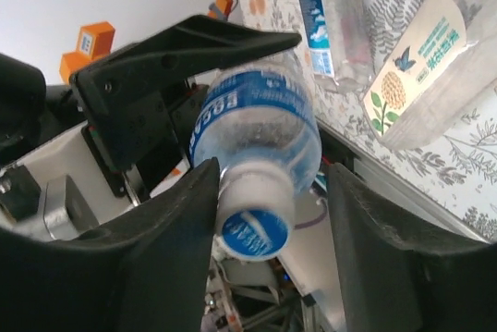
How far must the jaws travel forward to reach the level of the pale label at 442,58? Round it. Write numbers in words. nine centimetres
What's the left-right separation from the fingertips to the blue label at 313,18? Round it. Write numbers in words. four centimetres right
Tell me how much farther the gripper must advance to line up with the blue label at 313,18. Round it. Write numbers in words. twenty-two centimetres
